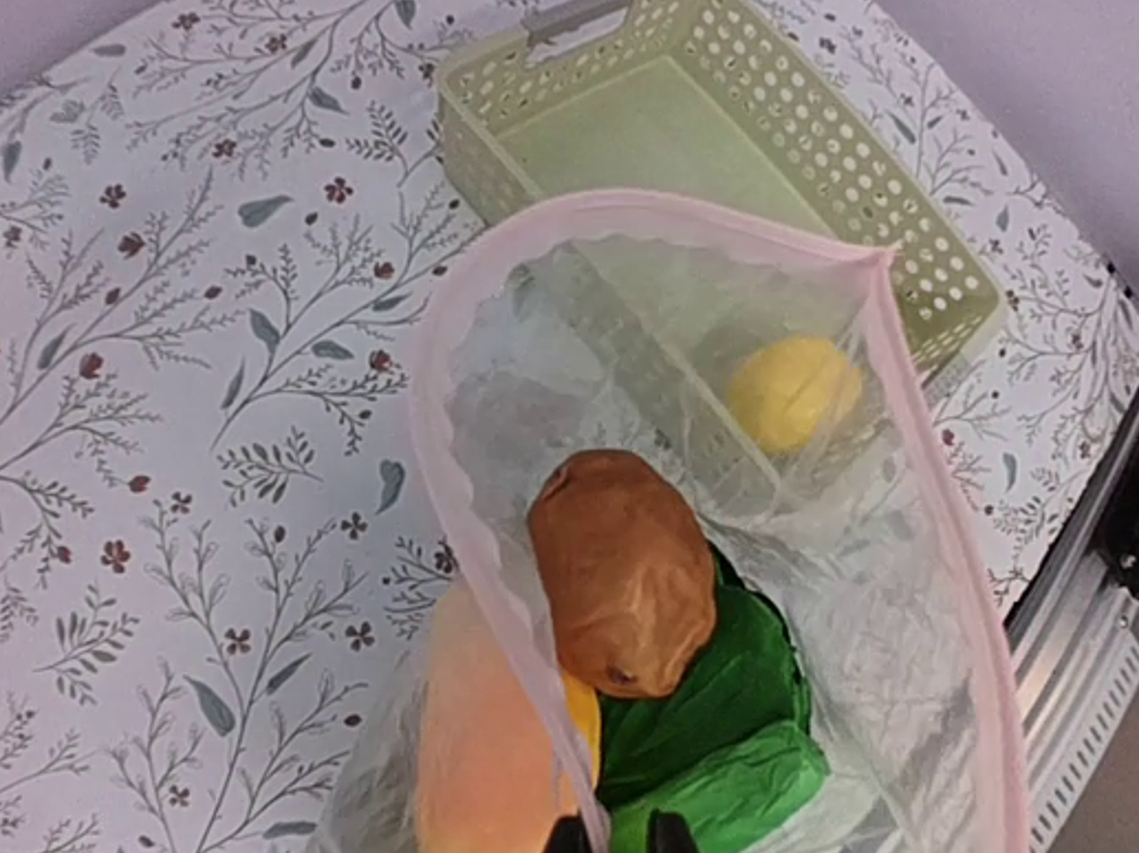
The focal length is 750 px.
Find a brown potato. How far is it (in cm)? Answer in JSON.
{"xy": [615, 534], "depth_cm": 22.2}
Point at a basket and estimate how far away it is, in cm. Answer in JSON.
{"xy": [695, 100], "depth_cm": 46.9}
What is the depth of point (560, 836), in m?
0.09
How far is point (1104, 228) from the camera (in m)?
0.61
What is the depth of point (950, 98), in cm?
55.3
